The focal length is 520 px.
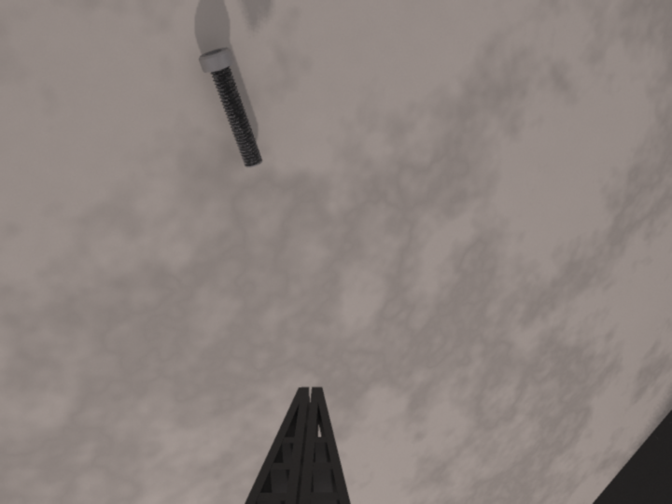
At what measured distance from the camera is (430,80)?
0.595 feet

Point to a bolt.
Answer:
(231, 103)

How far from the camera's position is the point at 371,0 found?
161 mm

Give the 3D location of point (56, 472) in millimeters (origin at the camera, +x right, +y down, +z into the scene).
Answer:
(-95, 75, 177)

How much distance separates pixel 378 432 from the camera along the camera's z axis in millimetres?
243

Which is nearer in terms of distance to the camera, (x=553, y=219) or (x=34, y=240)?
(x=34, y=240)

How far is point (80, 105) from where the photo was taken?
5.41 inches

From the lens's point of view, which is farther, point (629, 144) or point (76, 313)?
point (629, 144)

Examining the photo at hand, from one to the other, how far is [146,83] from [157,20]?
1.7 cm

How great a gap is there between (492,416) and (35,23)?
0.262m

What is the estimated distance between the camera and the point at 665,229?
0.282 metres

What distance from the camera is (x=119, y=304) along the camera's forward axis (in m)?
0.164

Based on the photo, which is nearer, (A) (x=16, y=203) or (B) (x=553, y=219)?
(A) (x=16, y=203)

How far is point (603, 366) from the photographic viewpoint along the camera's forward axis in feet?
1.017

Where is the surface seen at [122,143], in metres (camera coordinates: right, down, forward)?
(-0.060, -0.030, 0.146)

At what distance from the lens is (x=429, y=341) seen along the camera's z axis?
23.4 centimetres

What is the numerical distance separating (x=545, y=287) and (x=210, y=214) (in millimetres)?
171

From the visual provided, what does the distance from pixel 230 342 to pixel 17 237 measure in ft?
0.248
